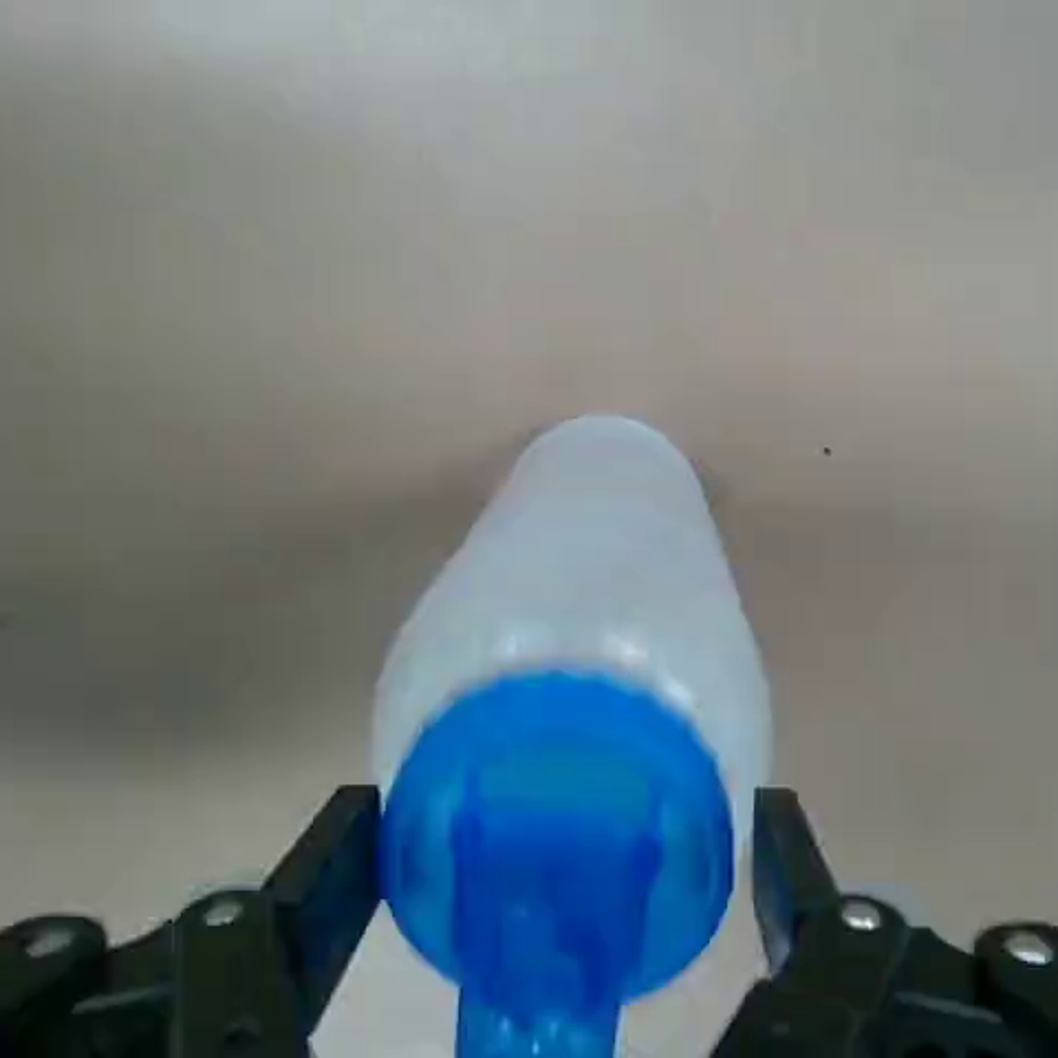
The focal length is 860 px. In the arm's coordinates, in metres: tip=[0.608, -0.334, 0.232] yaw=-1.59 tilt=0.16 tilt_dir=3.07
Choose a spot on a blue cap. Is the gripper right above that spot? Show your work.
Blue cap: pixel (558, 849)
Going straight down, the gripper lands at: (571, 818)
Gap right in the picture ≈ 0.001 m
Gap up in the picture ≈ 0.017 m, ignoring height (the point only appears below the landing spot because of the viewpoint)
Picture right, in the arm's axes = (cos(yaw), sin(yaw)) = (cos(-1.59), sin(-1.59)) = (-0.019, -1.000)
Picture up, in the arm's axes = (-sin(yaw), cos(yaw)) = (1.000, -0.019)
Move = gap right × picture right + gap up × picture up = 0.001 × (-0.019, -1.000) + 0.017 × (1.000, -0.019) = (0.017, -0.001) m
New position = tip + move = (0.608, -0.334) + (0.017, -0.001) = (0.625, -0.335) m
Distance to move = √(0.017² + (-0.001)²) = 0.017 m
Lined up (within 0.02 m)? 0.017 < 0.02, so yes
